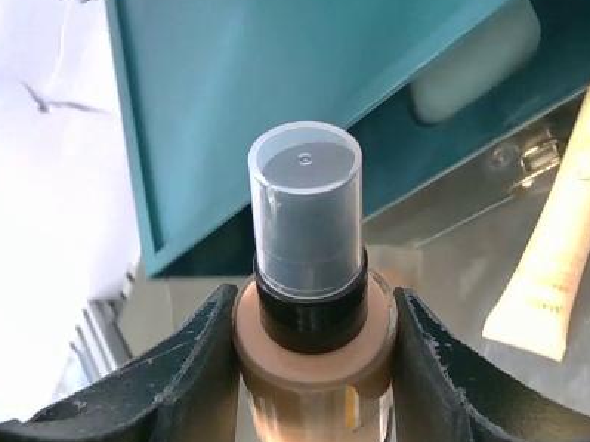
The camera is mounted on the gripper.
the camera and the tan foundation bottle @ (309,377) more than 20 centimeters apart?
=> No.
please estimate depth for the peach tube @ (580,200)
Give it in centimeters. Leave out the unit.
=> 19.3
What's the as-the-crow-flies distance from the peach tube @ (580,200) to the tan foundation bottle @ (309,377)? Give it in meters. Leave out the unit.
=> 0.128
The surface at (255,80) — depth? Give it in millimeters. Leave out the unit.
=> 244
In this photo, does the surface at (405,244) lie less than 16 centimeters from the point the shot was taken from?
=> No.
